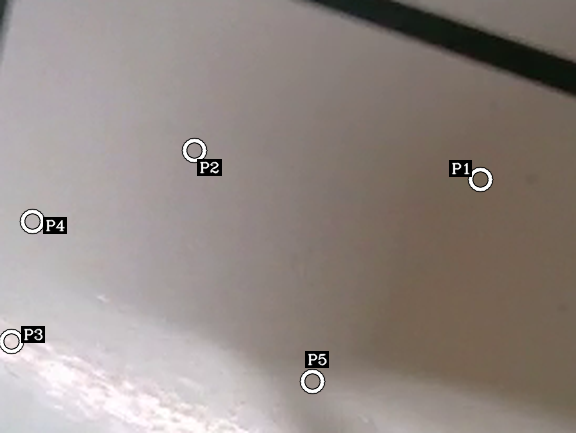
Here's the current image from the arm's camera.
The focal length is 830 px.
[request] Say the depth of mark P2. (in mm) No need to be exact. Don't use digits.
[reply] One hundred twelve millimetres.
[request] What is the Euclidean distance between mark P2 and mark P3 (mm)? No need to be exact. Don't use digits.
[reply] Forty-three millimetres.
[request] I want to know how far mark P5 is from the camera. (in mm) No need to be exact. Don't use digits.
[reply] One hundred sixteen millimetres.
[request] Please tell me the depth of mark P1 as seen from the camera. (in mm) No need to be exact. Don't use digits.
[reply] One hundred six millimetres.
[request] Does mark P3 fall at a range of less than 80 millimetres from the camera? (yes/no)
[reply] No.
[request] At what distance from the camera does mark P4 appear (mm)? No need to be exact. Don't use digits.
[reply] One hundred nineteen millimetres.
